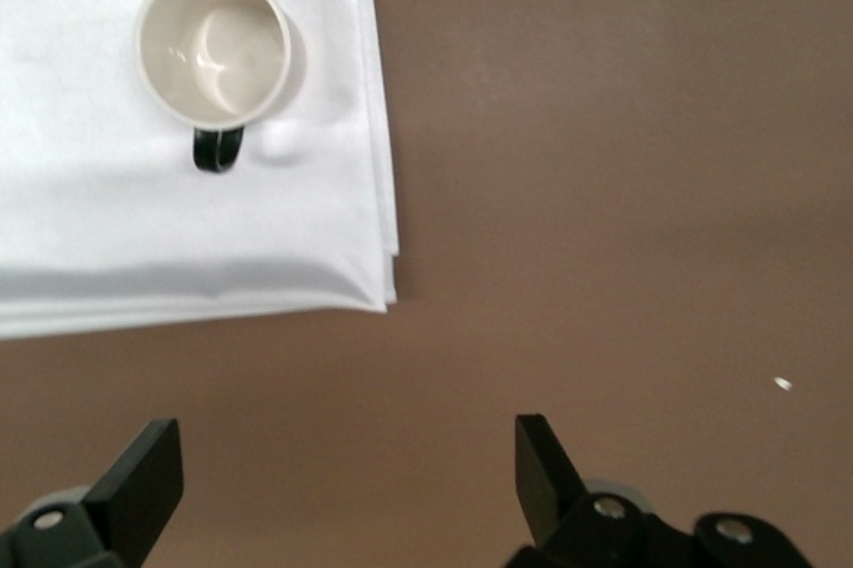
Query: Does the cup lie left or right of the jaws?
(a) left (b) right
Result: (a) left
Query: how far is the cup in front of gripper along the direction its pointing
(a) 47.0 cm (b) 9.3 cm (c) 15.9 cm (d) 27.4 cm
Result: (d) 27.4 cm
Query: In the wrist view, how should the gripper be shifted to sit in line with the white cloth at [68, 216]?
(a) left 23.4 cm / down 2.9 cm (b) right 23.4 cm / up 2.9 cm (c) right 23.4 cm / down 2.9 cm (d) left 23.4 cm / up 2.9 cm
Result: (d) left 23.4 cm / up 2.9 cm
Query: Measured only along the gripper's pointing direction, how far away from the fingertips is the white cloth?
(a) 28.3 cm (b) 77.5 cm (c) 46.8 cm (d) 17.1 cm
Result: (a) 28.3 cm
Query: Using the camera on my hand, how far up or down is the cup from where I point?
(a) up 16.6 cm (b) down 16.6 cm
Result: (a) up 16.6 cm
